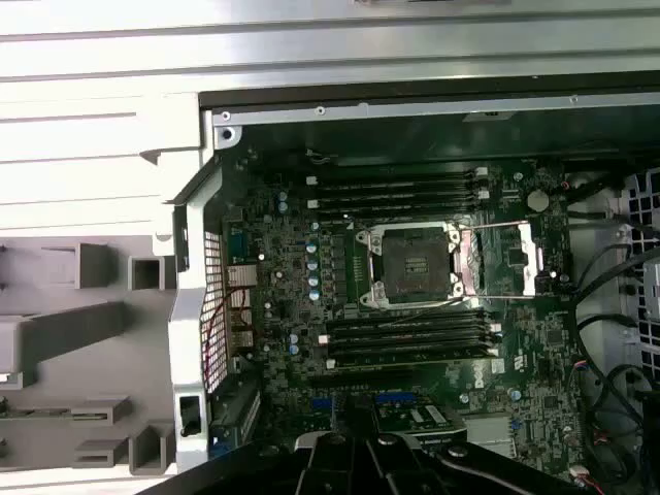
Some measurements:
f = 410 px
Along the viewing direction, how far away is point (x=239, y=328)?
Close to 34.3 cm.
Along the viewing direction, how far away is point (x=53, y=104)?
Close to 38.2 cm.
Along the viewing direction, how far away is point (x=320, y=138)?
Close to 26.6 cm.
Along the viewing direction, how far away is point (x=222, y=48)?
Close to 38.6 cm.
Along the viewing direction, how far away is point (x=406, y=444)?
Close to 11.0 cm.
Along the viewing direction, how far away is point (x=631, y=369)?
Close to 37.7 cm.
